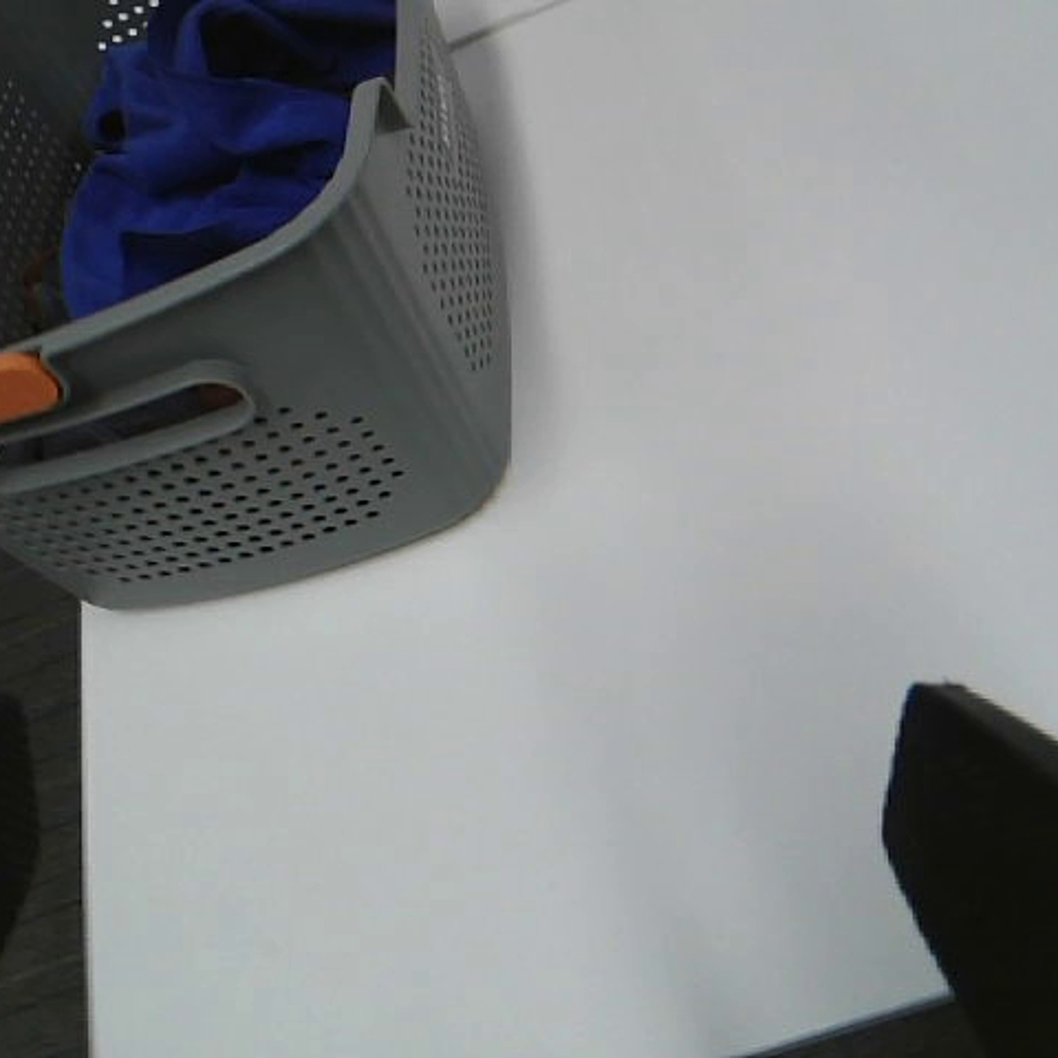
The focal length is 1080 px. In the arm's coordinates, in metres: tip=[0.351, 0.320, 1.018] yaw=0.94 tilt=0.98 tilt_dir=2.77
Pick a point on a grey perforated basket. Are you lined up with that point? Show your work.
Grey perforated basket: at (311, 463)
Going straight down, the gripper lands at: (748, 1039)
Error right in the picture ≈ -0.133 m
Error up in the picture ≈ 0.198 m
Picture right, in the arm's axes = (cos(yaw), sin(yaw)) = (cos(0.94), sin(0.94)) = (0.590, 0.808)
Picture up, in the arm's axes = (-sin(yaw), cos(yaw)) = (-0.808, 0.590)
Move = error right × picture right + error up × picture up = -0.133 × (0.590, 0.808) + 0.198 × (-0.808, 0.590) = (-0.238, 0.009) m
Target = tip + move = (0.351, 0.320) + (-0.238, 0.009) = (0.113, 0.329) m
Distance to move = √((-0.238)² + 0.009²) = 0.238 m
Lined up (within 0.02 m)? 0.238 ≥ 0.02, so no
